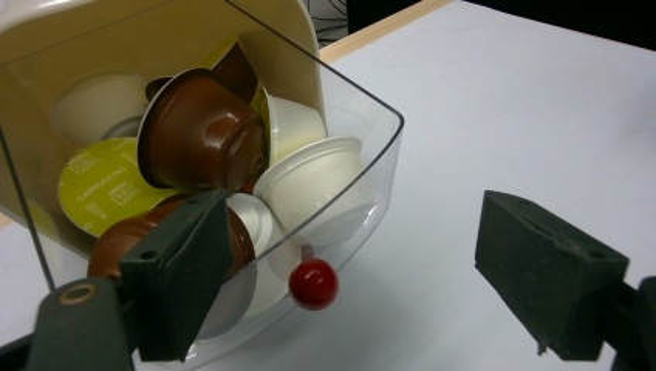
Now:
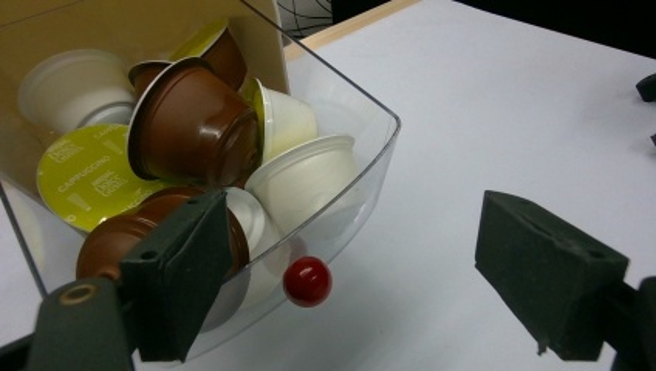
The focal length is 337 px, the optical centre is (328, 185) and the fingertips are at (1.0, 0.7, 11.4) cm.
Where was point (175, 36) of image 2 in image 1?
[191, 53]
